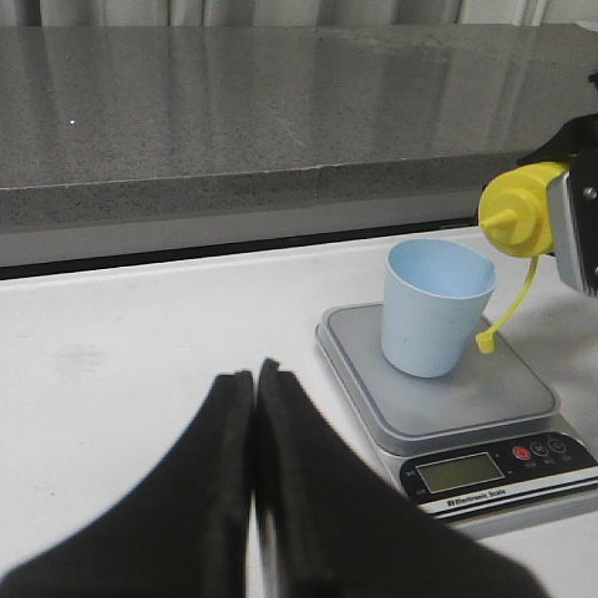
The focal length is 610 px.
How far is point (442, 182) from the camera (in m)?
0.670
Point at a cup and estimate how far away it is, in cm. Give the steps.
Pixel: (440, 283)
Edges: (430, 376), (444, 240)
Size in the image = √((444 − 430)² + (376 − 240)²) = 137 px
Real size ≈ 10.0 cm
Depth = focal length × real size / size in the image = 610 × 10.0 / 137 = 44.5 cm
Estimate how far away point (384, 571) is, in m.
0.060
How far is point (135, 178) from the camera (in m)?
0.566
